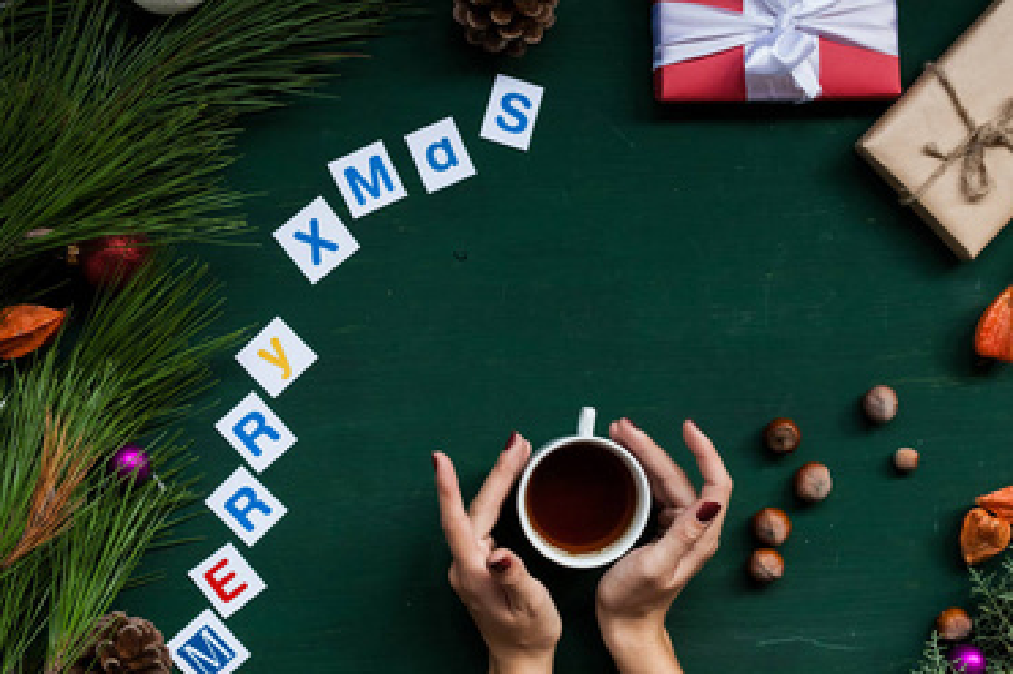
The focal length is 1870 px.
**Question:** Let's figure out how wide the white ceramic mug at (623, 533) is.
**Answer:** 7.8cm

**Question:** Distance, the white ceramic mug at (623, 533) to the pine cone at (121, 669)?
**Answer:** 31.5cm

